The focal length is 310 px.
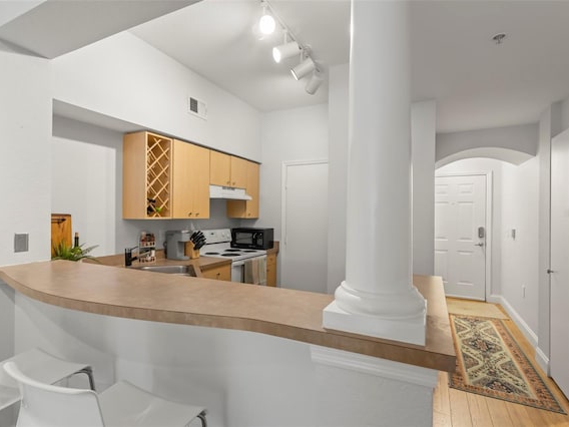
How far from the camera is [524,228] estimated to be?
3.95m

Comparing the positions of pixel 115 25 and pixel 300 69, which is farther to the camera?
pixel 300 69

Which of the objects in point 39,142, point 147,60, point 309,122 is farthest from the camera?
point 309,122

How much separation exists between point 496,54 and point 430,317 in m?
2.03

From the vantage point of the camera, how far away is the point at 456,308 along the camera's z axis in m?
4.72

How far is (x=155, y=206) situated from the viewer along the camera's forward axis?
118 inches

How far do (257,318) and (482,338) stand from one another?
12.4 ft

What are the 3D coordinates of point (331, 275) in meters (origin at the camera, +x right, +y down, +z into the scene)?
(0.39, 0.52, 2.65)

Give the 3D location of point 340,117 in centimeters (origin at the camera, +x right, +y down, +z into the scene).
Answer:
(46, -80, 262)

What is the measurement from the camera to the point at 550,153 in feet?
9.92

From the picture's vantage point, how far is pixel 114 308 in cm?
107

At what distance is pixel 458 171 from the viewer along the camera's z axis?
206 inches

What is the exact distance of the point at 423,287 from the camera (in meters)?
1.60

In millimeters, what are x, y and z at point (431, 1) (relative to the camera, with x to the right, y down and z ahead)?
(761, -1100, 1641)

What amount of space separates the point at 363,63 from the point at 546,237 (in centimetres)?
314

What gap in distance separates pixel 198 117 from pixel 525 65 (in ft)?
9.34

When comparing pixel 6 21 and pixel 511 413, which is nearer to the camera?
pixel 6 21

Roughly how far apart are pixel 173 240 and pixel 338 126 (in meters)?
2.03

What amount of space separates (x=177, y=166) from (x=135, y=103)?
683 mm

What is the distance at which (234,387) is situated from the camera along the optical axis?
45.6 inches

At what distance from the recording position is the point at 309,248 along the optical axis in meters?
4.22

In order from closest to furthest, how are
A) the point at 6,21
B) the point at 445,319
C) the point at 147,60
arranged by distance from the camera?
the point at 445,319
the point at 6,21
the point at 147,60

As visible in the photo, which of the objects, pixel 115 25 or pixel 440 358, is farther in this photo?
pixel 115 25
